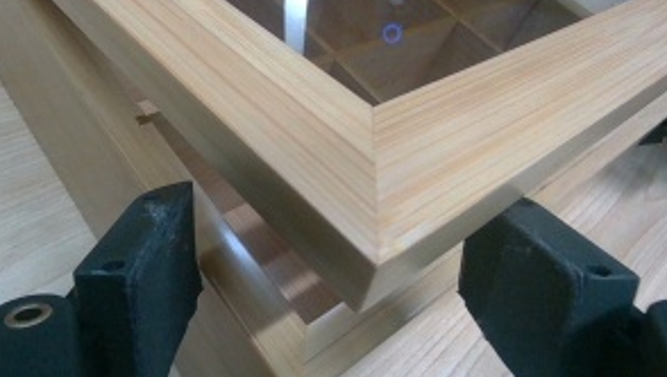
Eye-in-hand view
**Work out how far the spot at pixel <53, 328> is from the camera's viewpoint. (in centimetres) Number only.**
6.1

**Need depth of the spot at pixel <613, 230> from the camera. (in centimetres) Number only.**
27.1

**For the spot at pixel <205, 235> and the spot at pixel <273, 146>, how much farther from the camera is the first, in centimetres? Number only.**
2.5

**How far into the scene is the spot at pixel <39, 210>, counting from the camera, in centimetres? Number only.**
17.9

